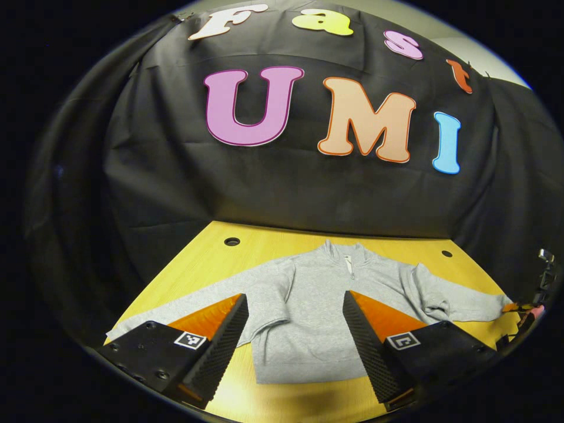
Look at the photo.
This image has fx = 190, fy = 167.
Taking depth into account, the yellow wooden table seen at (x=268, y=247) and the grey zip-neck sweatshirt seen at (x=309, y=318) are 29.6 cm apart.
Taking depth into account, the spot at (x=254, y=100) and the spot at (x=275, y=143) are 17.3 cm apart.
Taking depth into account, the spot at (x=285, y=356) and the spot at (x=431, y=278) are 39.4 cm apart.
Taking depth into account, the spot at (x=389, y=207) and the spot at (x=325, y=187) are 24.8 cm apart.
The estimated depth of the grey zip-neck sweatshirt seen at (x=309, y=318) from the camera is 29.9 cm.
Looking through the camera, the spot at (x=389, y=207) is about 58.3 cm away.
